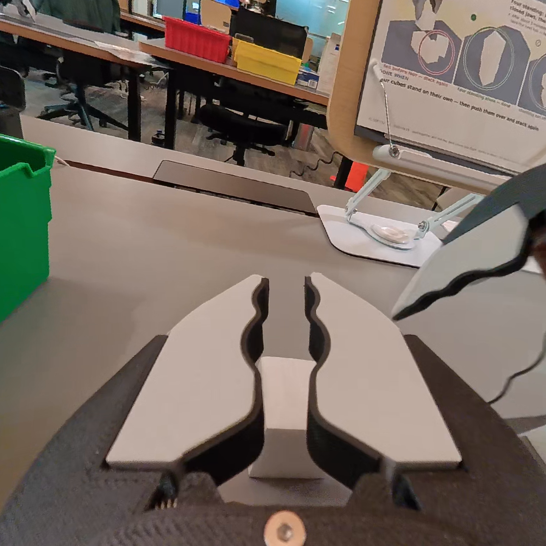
Q1. Which one is more distant from the lens: the grey table @ 148,268 or the printed sheet @ 479,26?
A1. the printed sheet

Q2. Estimate how far from the lens the point at 379,318 is. Measure in centimeters. Roughly is fine.
A2. 10cm

Q3. Distance between the grey table @ 148,268 and the point at 404,49 please
Measure in centimeters. Roughly is fine.
A3. 35cm

Q4. Camera-wise, the point at 404,49 or the point at 274,485, which is closer?
A4. the point at 274,485

